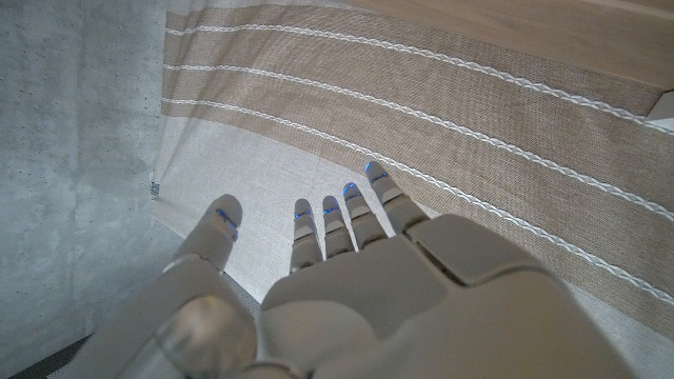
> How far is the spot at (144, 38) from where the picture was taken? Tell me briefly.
About 31.6 in from the camera.
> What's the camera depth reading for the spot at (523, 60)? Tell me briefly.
Roughly 16.9 in.
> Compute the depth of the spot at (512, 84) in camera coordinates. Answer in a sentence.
Its depth is about 17.3 in.
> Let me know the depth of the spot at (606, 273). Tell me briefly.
About 16.7 in.
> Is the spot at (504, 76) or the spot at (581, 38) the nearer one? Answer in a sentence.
The spot at (581, 38) is in front.
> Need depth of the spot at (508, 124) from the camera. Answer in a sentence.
Its depth is about 17.7 in.
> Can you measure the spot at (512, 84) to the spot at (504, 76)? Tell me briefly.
Approximately 0.8 in.
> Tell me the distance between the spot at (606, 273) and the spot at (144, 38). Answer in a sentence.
It's about 52.7 in.
